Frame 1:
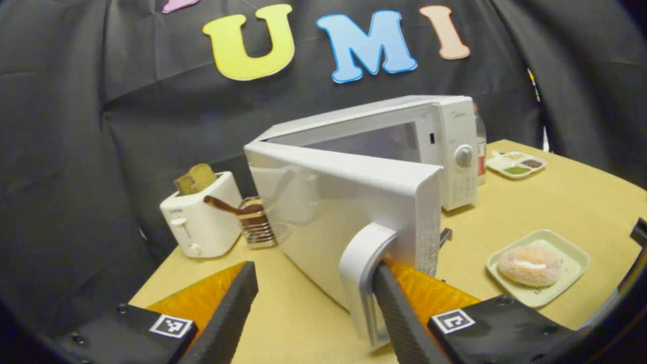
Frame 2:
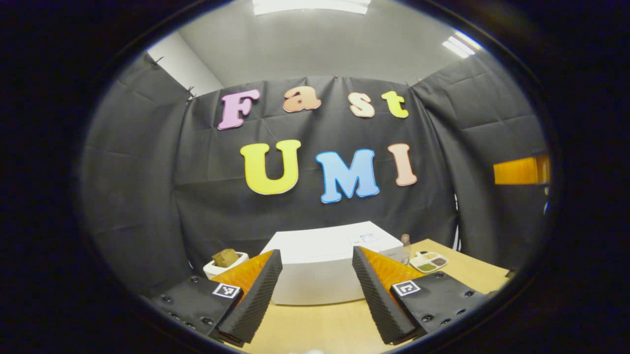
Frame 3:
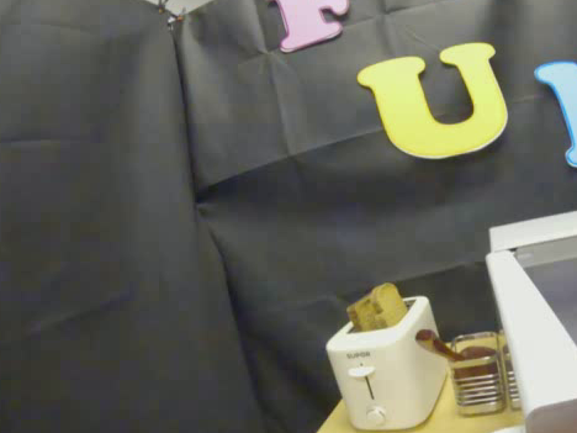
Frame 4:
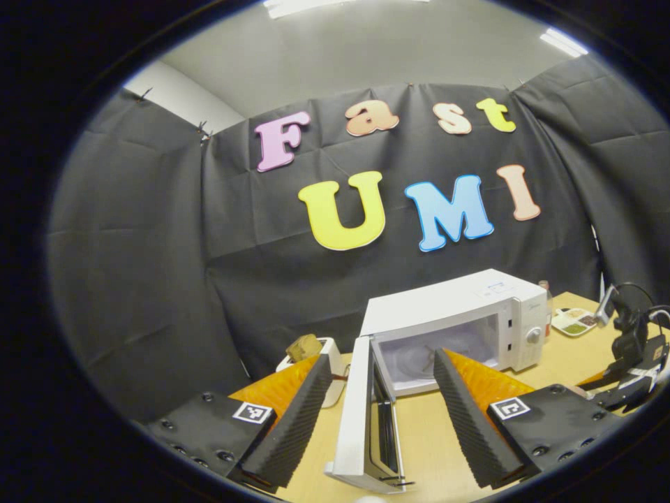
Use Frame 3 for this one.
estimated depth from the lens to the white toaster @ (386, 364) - 49.1 centimetres
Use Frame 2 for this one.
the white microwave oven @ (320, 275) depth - 36.5 centimetres
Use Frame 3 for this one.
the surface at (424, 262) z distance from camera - 82.8 centimetres
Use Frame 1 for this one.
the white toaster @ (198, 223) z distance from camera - 47.3 centimetres
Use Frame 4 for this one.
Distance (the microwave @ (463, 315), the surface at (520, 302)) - 13.3 centimetres
